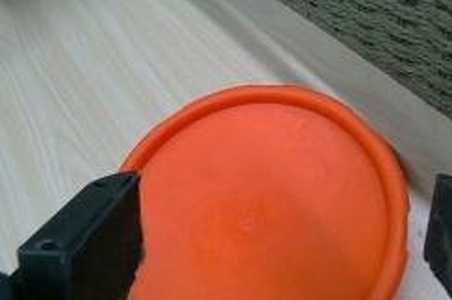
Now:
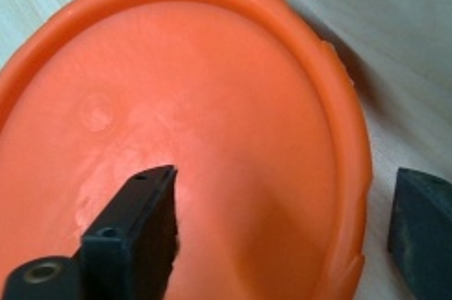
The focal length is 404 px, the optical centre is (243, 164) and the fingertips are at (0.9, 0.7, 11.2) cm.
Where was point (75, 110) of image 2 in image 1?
[190, 170]
